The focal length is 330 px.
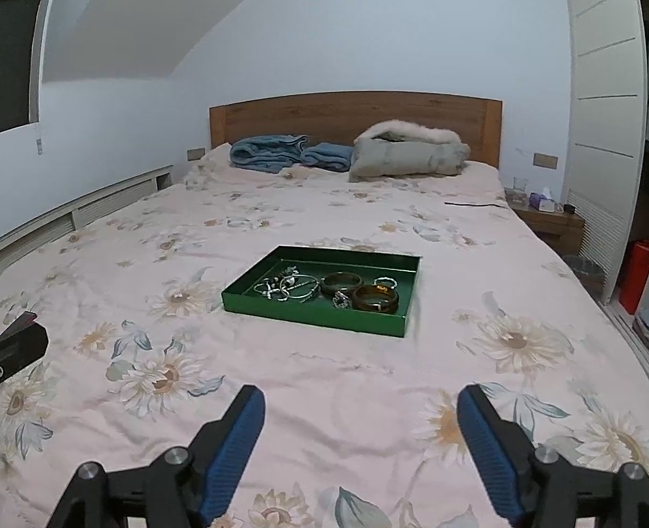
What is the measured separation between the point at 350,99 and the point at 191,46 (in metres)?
1.30

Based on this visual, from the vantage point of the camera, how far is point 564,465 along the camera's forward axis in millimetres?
54

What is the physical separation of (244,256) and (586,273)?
1.45 metres

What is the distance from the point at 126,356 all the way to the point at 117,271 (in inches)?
15.66

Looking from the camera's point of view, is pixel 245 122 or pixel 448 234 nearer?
pixel 448 234

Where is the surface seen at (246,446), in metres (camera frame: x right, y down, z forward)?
(-0.026, 0.056, 0.090)

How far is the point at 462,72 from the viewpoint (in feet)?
5.12

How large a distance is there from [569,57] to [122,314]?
7.839 ft

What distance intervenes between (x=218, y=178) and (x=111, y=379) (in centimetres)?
148.3

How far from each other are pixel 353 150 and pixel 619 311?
1.53 m

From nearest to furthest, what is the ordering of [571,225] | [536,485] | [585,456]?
[536,485], [585,456], [571,225]

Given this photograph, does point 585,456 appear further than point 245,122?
No

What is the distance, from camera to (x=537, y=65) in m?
1.40

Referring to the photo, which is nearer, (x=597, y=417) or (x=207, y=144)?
(x=597, y=417)

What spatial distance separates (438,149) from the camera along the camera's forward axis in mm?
1373

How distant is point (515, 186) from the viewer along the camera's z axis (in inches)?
63.30

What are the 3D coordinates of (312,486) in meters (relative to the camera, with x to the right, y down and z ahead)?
(-0.015, 0.192, 0.242)

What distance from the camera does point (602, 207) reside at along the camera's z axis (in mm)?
1192

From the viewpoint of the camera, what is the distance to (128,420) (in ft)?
1.01

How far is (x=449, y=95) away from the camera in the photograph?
1.61 m

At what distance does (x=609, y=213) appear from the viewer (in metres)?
1.13

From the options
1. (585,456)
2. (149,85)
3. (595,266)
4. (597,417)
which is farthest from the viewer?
(149,85)

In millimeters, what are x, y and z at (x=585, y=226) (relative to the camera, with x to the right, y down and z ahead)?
(1374, -247, 1365)
